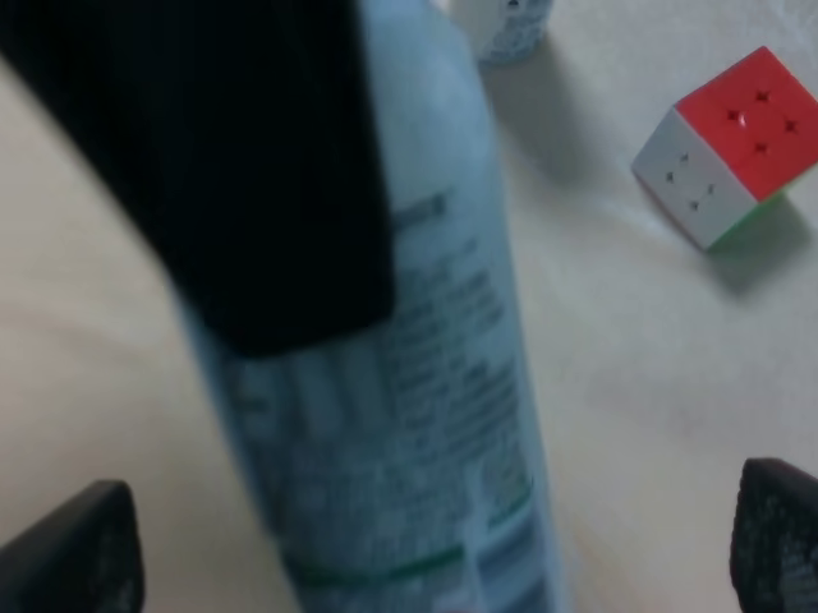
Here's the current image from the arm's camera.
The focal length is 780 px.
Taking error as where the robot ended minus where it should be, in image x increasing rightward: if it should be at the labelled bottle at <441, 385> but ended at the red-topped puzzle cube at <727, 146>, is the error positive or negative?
Positive.
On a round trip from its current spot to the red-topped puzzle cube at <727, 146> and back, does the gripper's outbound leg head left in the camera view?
No.
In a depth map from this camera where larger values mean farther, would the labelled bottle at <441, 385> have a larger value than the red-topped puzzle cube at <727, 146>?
No.
